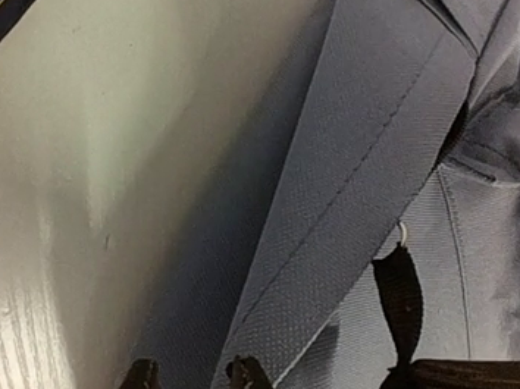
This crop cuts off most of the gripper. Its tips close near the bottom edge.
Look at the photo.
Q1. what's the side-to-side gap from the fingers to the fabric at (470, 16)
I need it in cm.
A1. 10cm right.

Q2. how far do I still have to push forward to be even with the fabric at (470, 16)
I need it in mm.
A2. 100mm forward.

